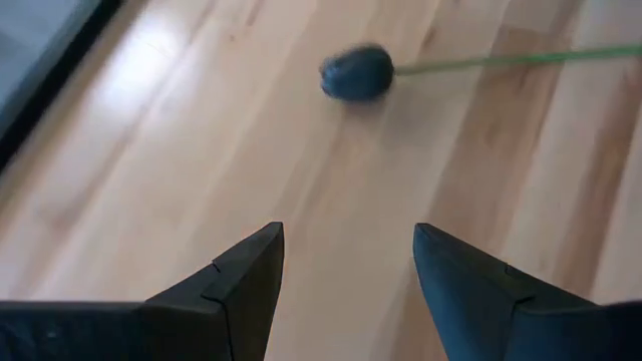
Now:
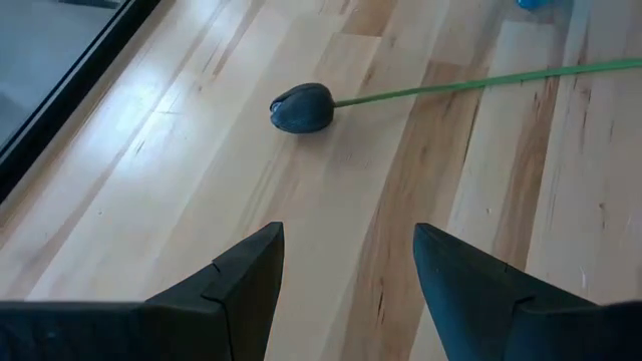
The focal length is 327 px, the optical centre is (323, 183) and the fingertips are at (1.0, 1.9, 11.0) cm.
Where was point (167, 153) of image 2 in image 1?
[197, 113]
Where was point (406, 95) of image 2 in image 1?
[475, 67]
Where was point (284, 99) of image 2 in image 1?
[340, 64]
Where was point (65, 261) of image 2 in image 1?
[94, 224]
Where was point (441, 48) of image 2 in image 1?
[516, 10]
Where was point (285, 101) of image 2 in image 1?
[341, 67]
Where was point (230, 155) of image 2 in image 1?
[270, 121]
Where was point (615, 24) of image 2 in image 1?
out of view
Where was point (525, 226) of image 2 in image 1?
[601, 221]
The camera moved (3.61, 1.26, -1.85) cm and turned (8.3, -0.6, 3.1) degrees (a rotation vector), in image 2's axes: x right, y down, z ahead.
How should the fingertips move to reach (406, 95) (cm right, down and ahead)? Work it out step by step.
Match in image 1: (475, 67)
Lens distortion: small
With the camera's turn undone = (475, 67) rotated by (-8.3, 0.6, -3.1) degrees = (468, 110)
Shift in x = 468 - 406 = 62 px
Pixels from centre = 468 - 323 = 145 px
Depth = (focal length * move right - pixels from centre * move ahead) / shift = (327 * 3.61 - 145 * (-1.85)) / 62 = (1180.47 - (-268.25)) / 62 = 1448.72 / 62 = 23.4 cm
Right of the camera = (x - centre x) * depth / focal length = (406 - 323) * 23.4 / 327 = 5.9 cm
Down from the camera = (y - centre y) * depth / focal length = (95 - 183) * 23.4 / 327 = -6.3 cm
Offset = (right, down, depth) - fingertips = (5.9, -6.3, 23.4) - (1.0, 1.9, 11.0) = (4.9, -8.2, 12.4) cm
Between the fingers? no
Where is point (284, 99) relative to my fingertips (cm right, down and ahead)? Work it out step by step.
Match in image 1: (340, 64)
Lens distortion: small
With the camera's turn undone = (340, 64) rotated by (-8.3, 0.6, -3.1) degrees = (338, 114)
Shift in x = 338 - 284 = 54 px
Pixels from centre = 338 - 323 = 15 px
Depth = (focal length * move right - pixels from centre * move ahead) / shift = (327 * 3.61 - 15 * (-1.85)) / 54 = (1180.47 - (-27.75)) / 54 = 1208.22 / 54 = 22.4 cm
Right of the camera = (x - centre x) * depth / focal length = (284 - 323) * 22.4 / 327 = -2.7 cm
Down from the camera = (y - centre y) * depth / focal length = (99 - 183) * 22.4 / 327 = -5.8 cm
Offset = (right, down, depth) - fingertips = (-2.7, -5.8, 22.4) - (1.0, 1.9, 11.0) = (-3.7, -7.7, 11.4) cm
Between the fingers? no
